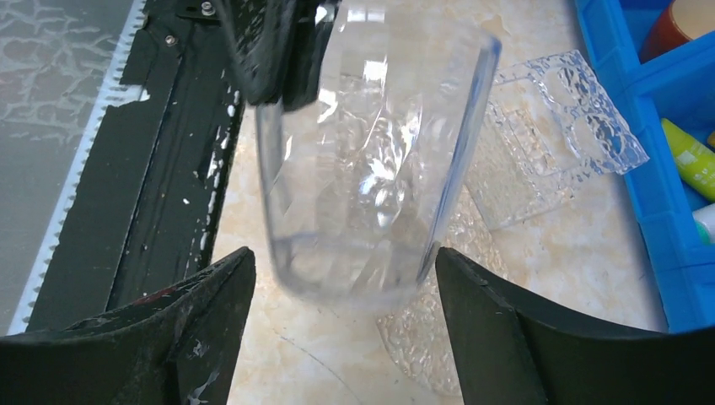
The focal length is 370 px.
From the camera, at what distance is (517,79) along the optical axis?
0.874 ft

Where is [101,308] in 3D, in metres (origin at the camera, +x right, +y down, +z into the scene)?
(-0.195, 0.078, 0.274)

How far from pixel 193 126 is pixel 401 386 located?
282mm

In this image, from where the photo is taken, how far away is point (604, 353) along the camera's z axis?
5.2cm

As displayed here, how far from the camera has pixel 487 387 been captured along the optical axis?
0.096 m

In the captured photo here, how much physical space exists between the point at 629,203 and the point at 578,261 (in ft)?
0.261

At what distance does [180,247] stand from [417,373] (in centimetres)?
21.2

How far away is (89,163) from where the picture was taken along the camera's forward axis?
31.2 cm

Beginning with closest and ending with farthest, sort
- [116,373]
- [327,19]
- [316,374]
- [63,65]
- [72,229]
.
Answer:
[116,373] < [327,19] < [316,374] < [72,229] < [63,65]

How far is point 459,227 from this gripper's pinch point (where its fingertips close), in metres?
0.187

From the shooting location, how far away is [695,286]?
0.249 metres

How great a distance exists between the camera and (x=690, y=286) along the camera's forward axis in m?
0.252

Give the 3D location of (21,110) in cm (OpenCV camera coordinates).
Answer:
(-30.3, -8.5, 32.5)

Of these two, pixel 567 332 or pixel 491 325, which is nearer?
pixel 567 332

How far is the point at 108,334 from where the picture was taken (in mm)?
64

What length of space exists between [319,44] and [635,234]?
1.126ft

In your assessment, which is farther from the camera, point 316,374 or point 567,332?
point 316,374

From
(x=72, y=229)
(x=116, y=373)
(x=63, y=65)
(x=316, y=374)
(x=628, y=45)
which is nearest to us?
(x=116, y=373)

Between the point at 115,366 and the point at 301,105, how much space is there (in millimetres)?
76

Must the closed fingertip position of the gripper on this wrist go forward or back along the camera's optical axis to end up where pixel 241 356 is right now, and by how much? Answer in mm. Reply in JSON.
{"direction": "forward", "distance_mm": 124}

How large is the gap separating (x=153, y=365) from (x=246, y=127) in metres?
0.291

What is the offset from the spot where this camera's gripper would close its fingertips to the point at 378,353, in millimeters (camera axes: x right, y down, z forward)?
(19, 92, 128)

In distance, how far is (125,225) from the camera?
0.969ft

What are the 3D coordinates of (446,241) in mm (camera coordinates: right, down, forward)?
(75, 31, 307)

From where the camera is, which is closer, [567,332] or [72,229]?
[567,332]

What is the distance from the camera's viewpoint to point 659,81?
0.936ft

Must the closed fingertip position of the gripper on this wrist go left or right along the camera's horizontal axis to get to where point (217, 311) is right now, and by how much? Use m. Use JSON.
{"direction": "left", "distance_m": 0.037}
